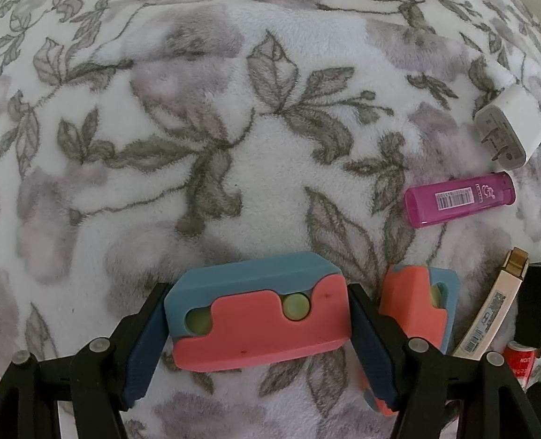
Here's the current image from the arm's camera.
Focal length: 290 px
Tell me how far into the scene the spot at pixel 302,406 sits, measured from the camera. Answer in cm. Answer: about 11.8 centimeters
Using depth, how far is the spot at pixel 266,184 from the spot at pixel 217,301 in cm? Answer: about 5.6 centimeters
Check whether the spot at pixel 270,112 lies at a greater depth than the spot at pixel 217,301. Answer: yes
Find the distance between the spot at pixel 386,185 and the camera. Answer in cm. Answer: about 13.2 centimeters
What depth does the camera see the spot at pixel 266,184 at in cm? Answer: about 12.8 centimeters
